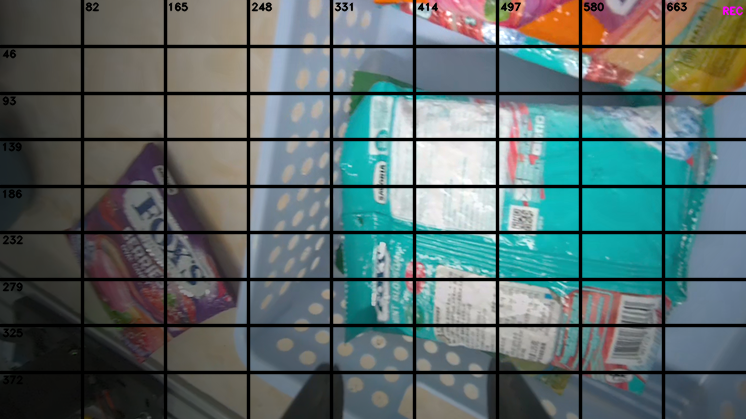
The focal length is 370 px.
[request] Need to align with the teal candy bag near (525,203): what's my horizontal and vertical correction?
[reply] Right: 4.6 cm, up: 0.0 cm
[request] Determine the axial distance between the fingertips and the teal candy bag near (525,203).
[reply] 7.3 cm
